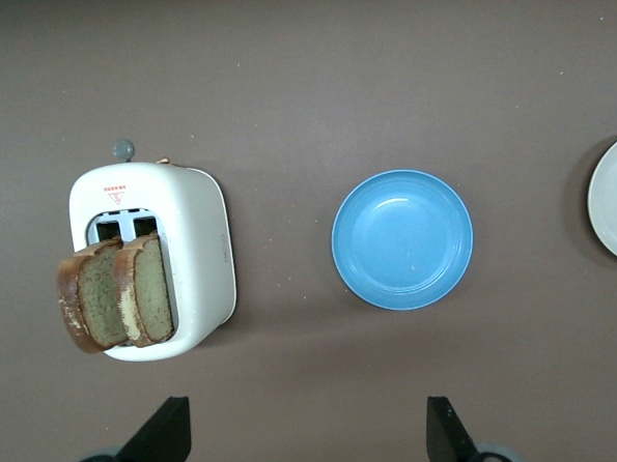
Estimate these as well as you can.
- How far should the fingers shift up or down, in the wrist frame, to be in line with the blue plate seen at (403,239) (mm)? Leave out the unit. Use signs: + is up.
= +45
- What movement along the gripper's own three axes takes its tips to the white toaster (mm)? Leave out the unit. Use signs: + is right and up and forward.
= -149, +29, +287
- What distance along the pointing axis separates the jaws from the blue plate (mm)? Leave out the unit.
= 422
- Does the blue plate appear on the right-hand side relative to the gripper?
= Yes
